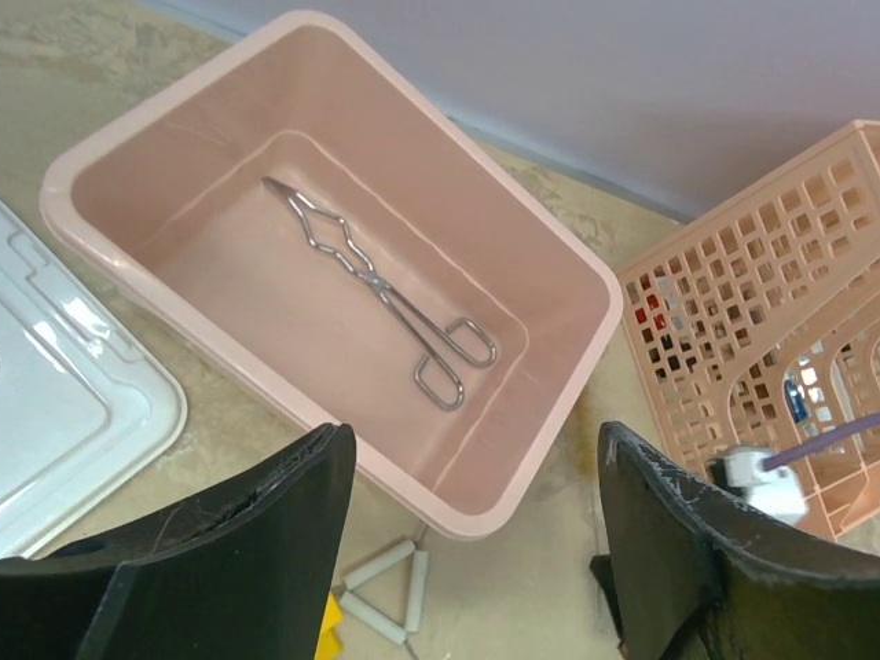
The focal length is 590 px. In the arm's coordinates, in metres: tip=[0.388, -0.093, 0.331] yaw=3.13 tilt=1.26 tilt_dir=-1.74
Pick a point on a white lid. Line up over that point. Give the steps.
White lid: at (48, 418)
Going straight down, the gripper lands at: (285, 526)
Offset right in the picture ≈ -0.146 m
Offset up in the picture ≈ 0.054 m
Picture right, in the arm's axes = (cos(yaw), sin(yaw)) = (cos(3.13), sin(3.13)) = (-1.000, 0.012)
Picture up, in the arm's axes = (-sin(yaw), cos(yaw)) = (-0.012, -1.000)
Move = offset right × picture right + offset up × picture up = -0.146 × (-1.000, 0.012) + 0.054 × (-0.012, -1.000) = (0.145, -0.056) m
New position = tip + move = (0.388, -0.093) + (0.145, -0.056) = (0.533, -0.149) m
Distance to move = √(0.145² + (-0.056)²) = 0.155 m
Lined up before the move (within 0.02 m)? 0.155 ≥ 0.02, so no
